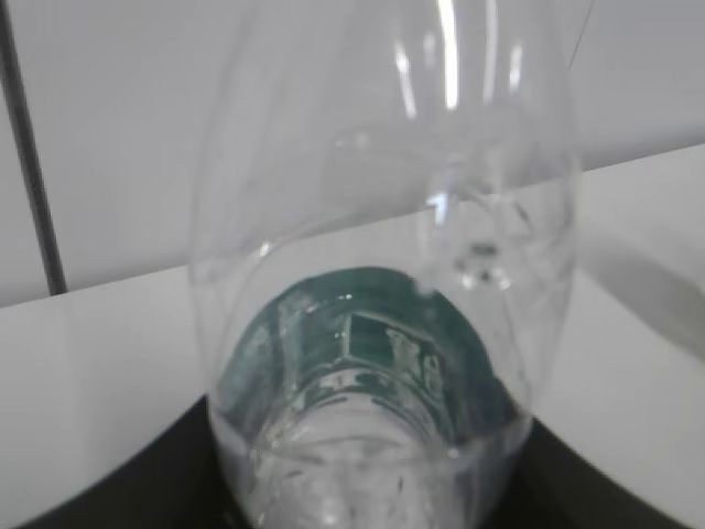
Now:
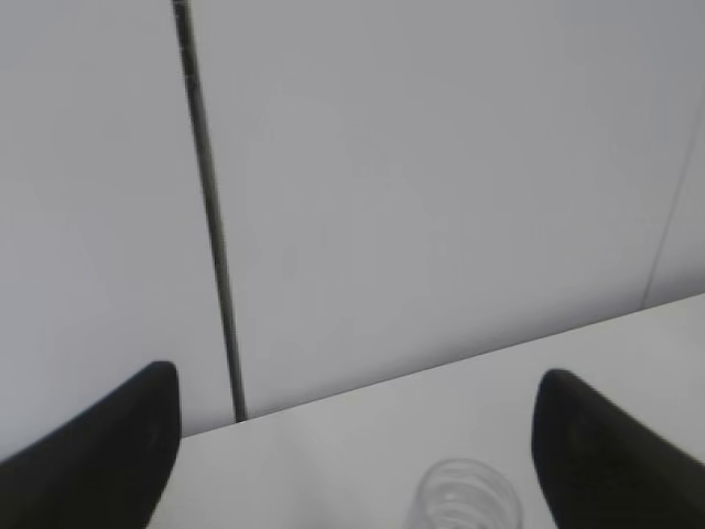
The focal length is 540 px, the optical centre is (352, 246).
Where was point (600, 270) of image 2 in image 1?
[494, 143]
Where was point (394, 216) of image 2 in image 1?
[267, 26]
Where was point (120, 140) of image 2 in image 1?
out of view
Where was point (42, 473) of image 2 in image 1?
on the gripper
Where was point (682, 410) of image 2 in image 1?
[569, 278]
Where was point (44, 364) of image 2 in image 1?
out of view
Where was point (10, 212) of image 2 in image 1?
out of view
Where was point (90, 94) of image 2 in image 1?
out of view
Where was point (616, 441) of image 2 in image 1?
on the gripper
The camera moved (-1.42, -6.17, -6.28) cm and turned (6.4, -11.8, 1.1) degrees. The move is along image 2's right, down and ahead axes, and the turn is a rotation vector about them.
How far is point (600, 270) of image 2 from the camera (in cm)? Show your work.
Match in image 1: (494, 143)
Lens distortion: small
With the camera's turn undone = (494, 143) rotated by (-6.4, 11.8, -1.1) degrees = (617, 195)
Disparity in y = 195 - 270 = -75 px
Pixels from centre = 195 - 246 = -51 px
Depth = (focal length * move down - pixels from centre * move ahead) / disparity = (540 * (-6.17) - (-51) * (-6.28)) / (-75) = (-3331.8 - 320.28) / (-75) = -3652.08 / (-75) = 48.7 cm
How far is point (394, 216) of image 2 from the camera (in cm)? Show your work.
Match in image 1: (267, 26)
Lens distortion: small
With the camera's turn undone = (267, 26) rotated by (-6.4, 11.8, -1.1) degrees = (377, 96)
Disparity in y = 96 - 216 = -120 px
Pixels from centre = 96 - 246 = -150 px
Depth = (focal length * move down - pixels from centre * move ahead) / disparity = (540 * (-6.17) - (-150) * (-6.28)) / (-120) = (-3331.8 - 942) / (-120) = -4273.8 / (-120) = 35.6 cm
